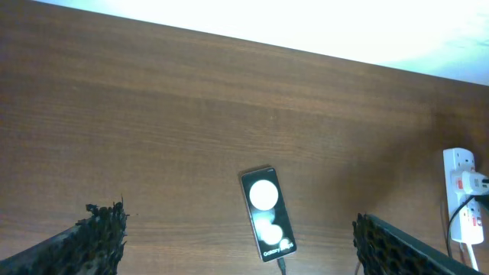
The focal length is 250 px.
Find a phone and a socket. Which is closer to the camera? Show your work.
Phone: pixel (267, 210), depth ≈ 47.1 cm
Socket: pixel (459, 161), depth ≈ 56.3 cm
Comparison: 47.1 < 56.3
Closer to the camera: phone
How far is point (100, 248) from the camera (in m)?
0.081
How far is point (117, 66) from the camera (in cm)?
47.5
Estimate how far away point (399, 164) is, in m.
0.558
